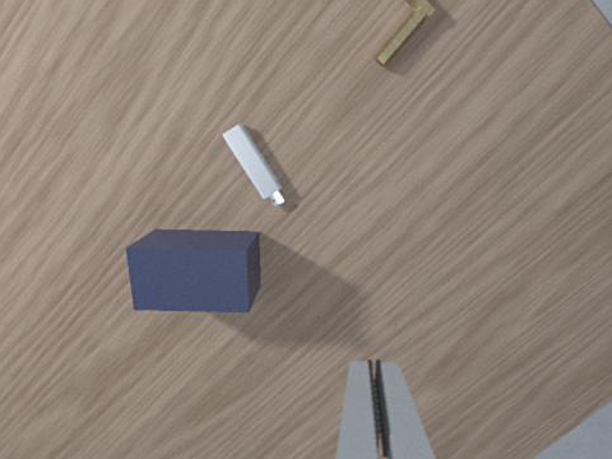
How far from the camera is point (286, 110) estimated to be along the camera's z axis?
0.24 m

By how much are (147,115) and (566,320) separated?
0.28 m

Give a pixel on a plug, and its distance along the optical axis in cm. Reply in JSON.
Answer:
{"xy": [254, 163], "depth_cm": 23.9}

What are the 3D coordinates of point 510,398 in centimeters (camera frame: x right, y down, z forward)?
(13.9, 11.5, 27.5)

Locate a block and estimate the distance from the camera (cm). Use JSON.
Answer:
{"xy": [195, 270], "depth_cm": 22.6}

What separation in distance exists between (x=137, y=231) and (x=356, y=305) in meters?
0.14

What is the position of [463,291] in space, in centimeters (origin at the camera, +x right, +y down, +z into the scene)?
(9.9, 3.9, 25.7)

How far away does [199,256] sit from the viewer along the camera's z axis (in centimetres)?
22.3

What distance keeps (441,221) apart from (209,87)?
15.1cm

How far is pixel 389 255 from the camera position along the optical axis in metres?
0.26

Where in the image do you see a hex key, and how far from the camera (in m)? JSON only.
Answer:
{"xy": [407, 26], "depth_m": 0.215}

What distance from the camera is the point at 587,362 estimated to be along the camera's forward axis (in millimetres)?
264

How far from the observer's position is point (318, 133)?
23.9cm

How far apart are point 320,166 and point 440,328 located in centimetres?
12.8

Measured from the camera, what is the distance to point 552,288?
0.25 m

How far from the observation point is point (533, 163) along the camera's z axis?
23.4 centimetres

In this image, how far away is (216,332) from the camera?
0.28m
